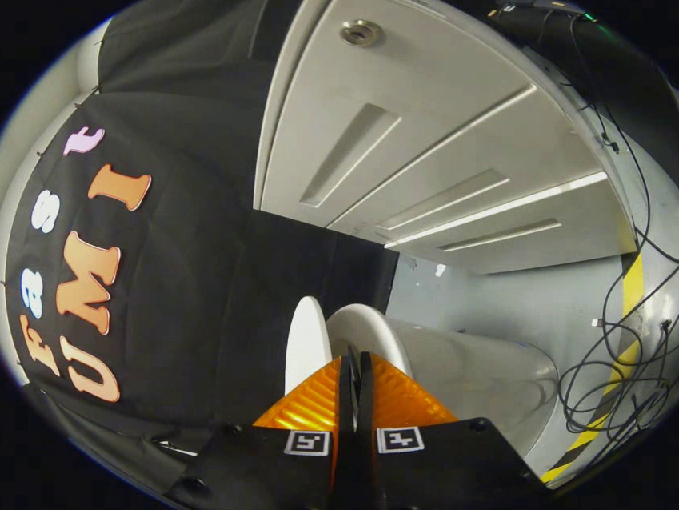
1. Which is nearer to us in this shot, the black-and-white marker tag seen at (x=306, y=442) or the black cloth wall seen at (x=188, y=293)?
black-and-white marker tag
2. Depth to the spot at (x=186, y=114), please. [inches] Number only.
32.4
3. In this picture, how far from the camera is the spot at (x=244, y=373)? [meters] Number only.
0.945
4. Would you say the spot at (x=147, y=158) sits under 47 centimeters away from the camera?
No.
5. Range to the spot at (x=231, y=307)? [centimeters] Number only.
93.6
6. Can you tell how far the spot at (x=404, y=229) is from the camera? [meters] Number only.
0.396
